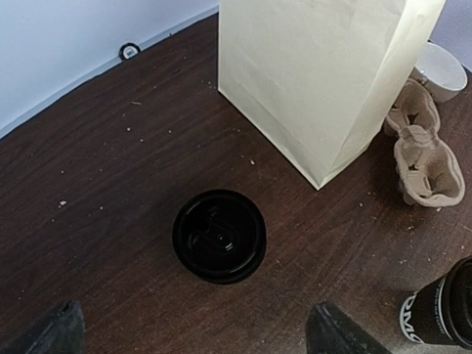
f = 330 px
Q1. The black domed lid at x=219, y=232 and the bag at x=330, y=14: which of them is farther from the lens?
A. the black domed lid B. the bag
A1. A.

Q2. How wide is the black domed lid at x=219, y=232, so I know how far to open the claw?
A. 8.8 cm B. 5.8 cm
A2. A.

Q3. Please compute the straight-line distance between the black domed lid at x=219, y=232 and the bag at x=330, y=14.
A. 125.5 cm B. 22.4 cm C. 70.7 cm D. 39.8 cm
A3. B.

